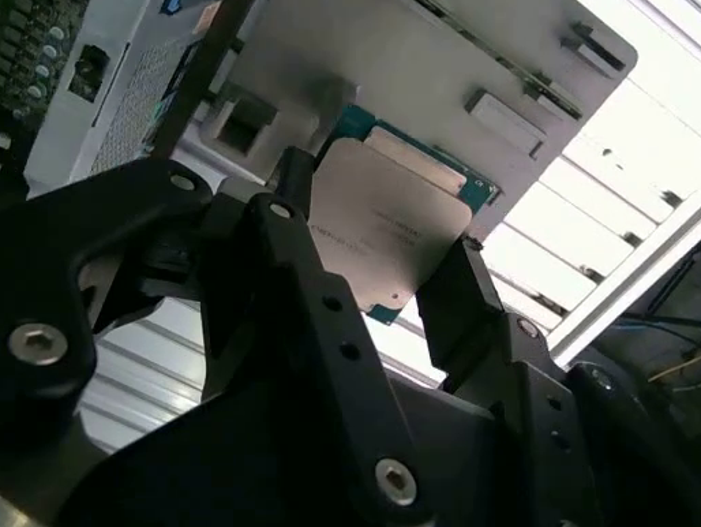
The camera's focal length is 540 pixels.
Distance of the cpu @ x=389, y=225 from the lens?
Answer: 0.141 meters.
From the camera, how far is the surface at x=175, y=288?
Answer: 0.103 meters.
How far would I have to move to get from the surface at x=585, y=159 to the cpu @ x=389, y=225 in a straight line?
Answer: 0.296 meters.
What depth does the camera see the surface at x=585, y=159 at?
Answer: 0.384 meters.
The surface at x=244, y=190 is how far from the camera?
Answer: 0.121 meters.
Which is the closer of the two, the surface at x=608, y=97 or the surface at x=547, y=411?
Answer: The surface at x=547, y=411.
